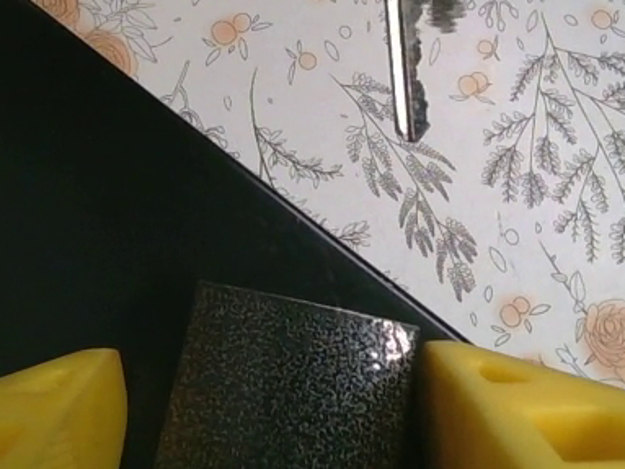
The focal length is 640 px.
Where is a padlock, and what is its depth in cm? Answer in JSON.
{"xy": [283, 412], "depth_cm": 8.5}
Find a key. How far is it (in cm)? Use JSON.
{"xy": [403, 53], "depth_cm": 8.9}
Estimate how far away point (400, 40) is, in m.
0.089
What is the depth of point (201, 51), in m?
0.303
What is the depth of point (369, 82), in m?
0.291
